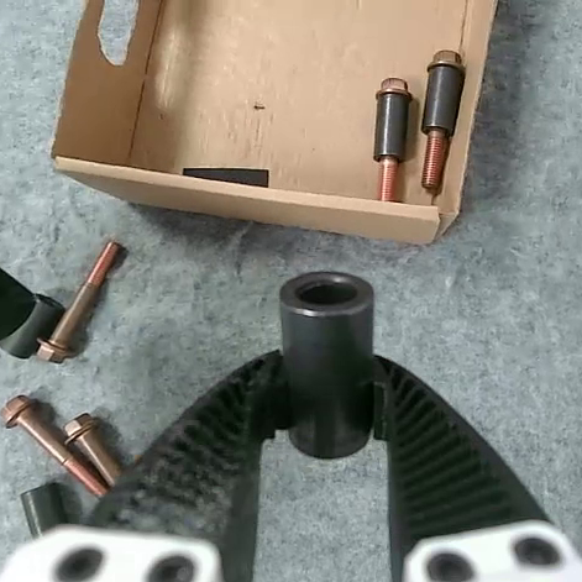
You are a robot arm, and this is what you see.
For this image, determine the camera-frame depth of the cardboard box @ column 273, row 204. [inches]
Depth: 10.4 in.
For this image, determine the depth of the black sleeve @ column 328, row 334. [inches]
Depth: 4.7 in.
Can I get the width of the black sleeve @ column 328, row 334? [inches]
Around 0.8 in, I'd say.
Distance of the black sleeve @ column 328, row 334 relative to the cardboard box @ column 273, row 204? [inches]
roughly 6.3 in
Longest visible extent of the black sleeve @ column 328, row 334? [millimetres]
Probably 45 mm.
